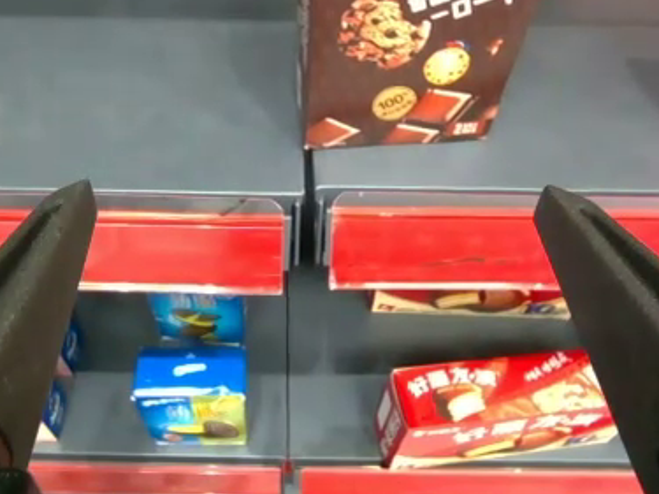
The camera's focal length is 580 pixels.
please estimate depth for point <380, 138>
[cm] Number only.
29.9
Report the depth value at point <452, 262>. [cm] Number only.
30.5
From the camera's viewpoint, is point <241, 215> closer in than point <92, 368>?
Yep.
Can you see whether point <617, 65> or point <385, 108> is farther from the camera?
point <617, 65>
